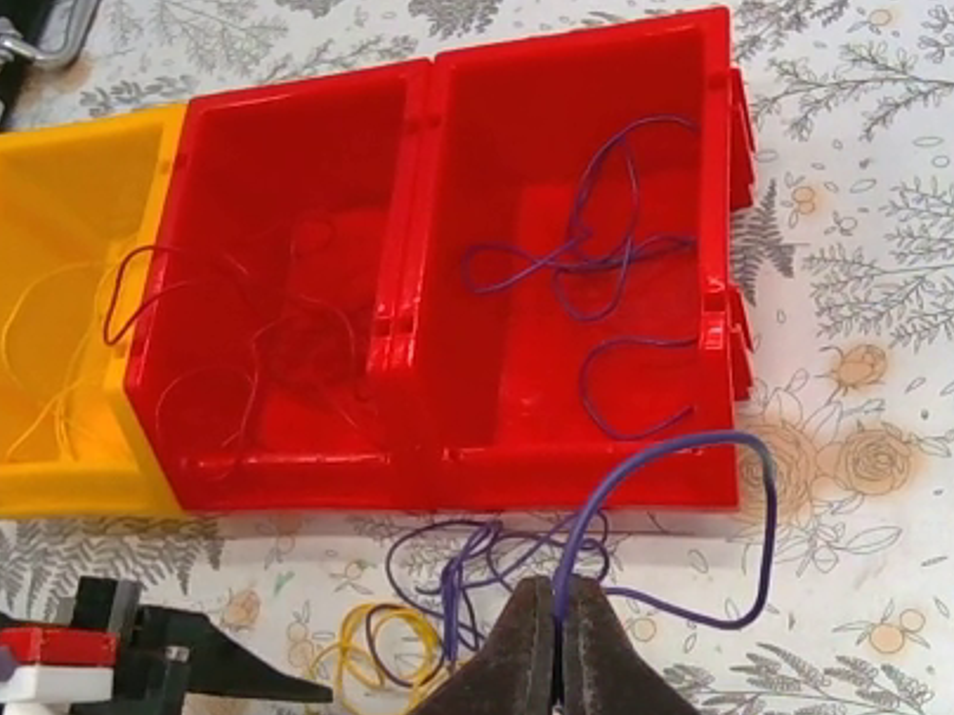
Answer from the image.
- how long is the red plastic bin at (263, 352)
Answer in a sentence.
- The estimate for the length of the red plastic bin at (263, 352) is 18.0 cm.
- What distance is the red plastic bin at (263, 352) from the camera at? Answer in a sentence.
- The camera sees the red plastic bin at (263, 352) at a depth of 43.6 cm.
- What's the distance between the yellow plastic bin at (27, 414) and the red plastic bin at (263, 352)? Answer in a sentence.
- The 3D distance between the yellow plastic bin at (27, 414) and the red plastic bin at (263, 352) comes to 12.6 cm.
